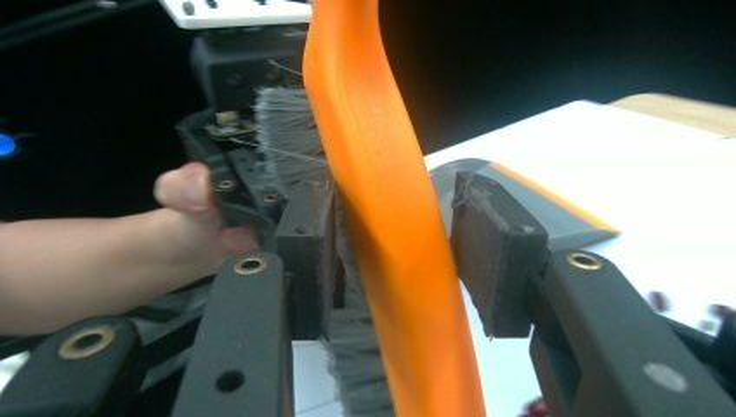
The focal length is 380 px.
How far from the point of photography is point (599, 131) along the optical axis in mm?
454

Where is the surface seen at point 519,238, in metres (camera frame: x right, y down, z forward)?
(0.029, 0.006, 0.071)

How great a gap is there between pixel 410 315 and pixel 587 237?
0.887ft

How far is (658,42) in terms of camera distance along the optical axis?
101.5cm

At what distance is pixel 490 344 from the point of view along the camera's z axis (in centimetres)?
25.4

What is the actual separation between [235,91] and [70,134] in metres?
0.741

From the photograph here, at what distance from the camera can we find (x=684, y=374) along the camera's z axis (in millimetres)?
47

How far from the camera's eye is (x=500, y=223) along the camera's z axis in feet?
0.245

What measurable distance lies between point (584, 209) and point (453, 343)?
0.312 metres

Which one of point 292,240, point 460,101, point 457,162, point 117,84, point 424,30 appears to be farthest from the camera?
point 460,101

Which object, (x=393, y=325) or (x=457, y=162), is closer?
(x=393, y=325)

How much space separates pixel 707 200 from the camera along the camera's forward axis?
310 mm

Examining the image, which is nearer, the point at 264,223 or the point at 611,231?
the point at 264,223

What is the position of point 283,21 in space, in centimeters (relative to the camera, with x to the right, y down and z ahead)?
(-3.9, -8.6, 17.4)

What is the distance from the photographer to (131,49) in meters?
0.670

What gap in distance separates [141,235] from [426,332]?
0.869ft

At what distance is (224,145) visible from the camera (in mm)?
186
